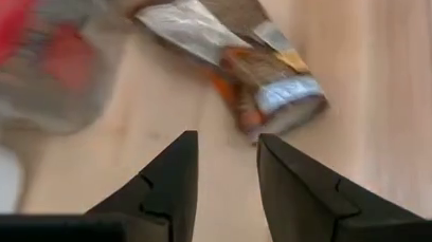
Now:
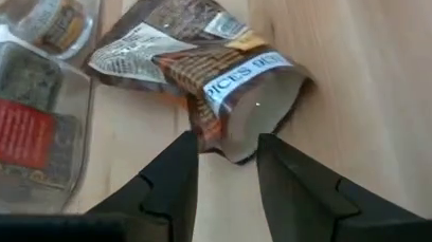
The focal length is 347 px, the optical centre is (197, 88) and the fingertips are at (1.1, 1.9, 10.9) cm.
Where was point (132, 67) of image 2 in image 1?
[191, 41]
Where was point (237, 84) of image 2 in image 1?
[289, 95]
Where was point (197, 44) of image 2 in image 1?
[249, 43]
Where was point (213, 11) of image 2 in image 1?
[261, 15]
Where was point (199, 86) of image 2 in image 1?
[257, 84]
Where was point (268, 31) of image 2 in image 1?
[301, 50]
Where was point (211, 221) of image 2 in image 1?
[220, 192]
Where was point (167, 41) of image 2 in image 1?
[221, 28]
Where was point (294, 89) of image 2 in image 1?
[312, 106]
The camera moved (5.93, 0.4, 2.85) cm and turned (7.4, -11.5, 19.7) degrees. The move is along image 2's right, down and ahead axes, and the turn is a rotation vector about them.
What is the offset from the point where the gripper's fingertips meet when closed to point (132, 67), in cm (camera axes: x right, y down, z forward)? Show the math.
In image 1: (191, 41)
Lens distortion: small
With the camera's turn undone = (191, 41) rotated by (-7.4, 11.5, -19.7) degrees = (252, 78)
Disparity in x = 252 - 132 = 120 px
Pixels from centre = 252 - 197 = 55 px
Depth = (focal length * move right - pixels from centre * move ahead) / disparity = (347 * 5.93 - 55 * 2.85) / 120 = (2057.71 - 156.75) / 120 = 1900.96 / 120 = 15.8 cm
Right of the camera = (x - centre x) * depth / focal length = (132 - 197) * 15.8 / 347 = -3.0 cm
Down from the camera = (y - centre y) * depth / focal length = (67 - 88) * 15.8 / 347 = -1.0 cm
Offset = (right, down, depth) - fingertips = (-3.0, -1.0, 15.8) - (1.1, 1.9, 10.9) = (-4.1, -2.9, 4.9) cm
Between the fingers? no
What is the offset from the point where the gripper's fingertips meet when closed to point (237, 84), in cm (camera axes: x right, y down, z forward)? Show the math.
In image 1: (289, 95)
Lens distortion: small
With the camera's turn undone = (289, 95) rotated by (-7.4, 11.5, -19.7) degrees = (373, 95)
Disparity in x = 373 - 237 = 136 px
Pixels from centre = 373 - 197 = 176 px
Depth = (focal length * move right - pixels from centre * move ahead) / disparity = (347 * 5.93 - 176 * 2.85) / 136 = (2057.71 - 501.6) / 136 = 1556.11 / 136 = 11.4 cm
Right of the camera = (x - centre x) * depth / focal length = (237 - 197) * 11.4 / 347 = 1.3 cm
Down from the camera = (y - centre y) * depth / focal length = (84 - 88) * 11.4 / 347 = -0.1 cm
Offset = (right, down, depth) - fingertips = (1.3, -0.1, 11.4) - (1.1, 1.9, 10.9) = (0.2, -2.0, 0.5) cm
Between the fingers? maybe
